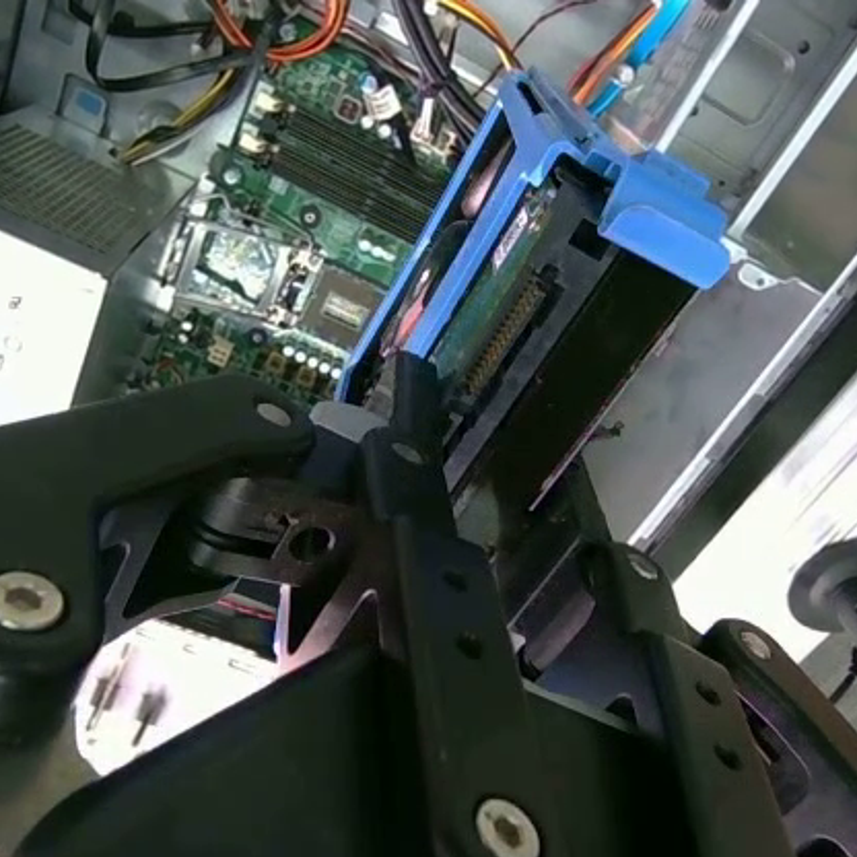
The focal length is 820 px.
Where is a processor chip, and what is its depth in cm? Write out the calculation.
Location: (340, 307)
Edges: (324, 340), (356, 276)
Apparent size = sqrt((356 - 324)^2 + (340 - 276)^2) = 72 px
Physical size ≈ 4.0 cm
Distance = focal length * physical size / apparent size = 820 * 4.0 / 72 = 45.6 cm
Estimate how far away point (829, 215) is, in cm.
34.2
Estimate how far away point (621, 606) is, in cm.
11.3
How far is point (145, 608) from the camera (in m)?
0.101
